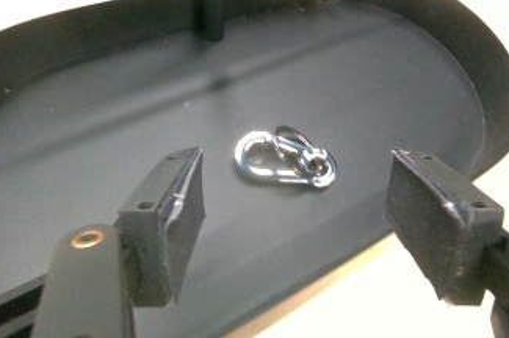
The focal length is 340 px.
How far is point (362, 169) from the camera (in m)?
0.175
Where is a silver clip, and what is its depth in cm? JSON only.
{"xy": [307, 160], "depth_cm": 16.5}
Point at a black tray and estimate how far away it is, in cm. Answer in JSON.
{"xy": [356, 58], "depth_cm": 21.5}
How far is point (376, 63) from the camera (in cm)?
21.6
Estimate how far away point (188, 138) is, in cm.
16.6
